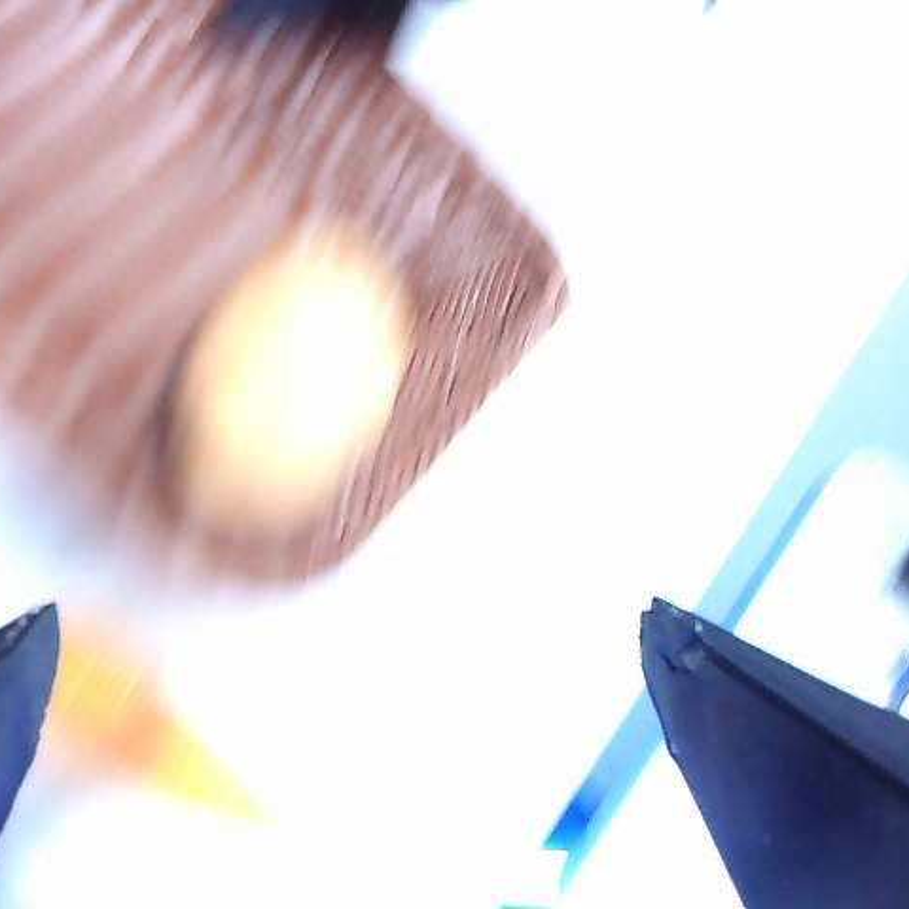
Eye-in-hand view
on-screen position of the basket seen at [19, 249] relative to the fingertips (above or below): Above.
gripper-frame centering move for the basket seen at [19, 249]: Left 118 millimeters, then up 33 millimeters.
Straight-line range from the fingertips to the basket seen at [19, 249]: 232 millimeters.
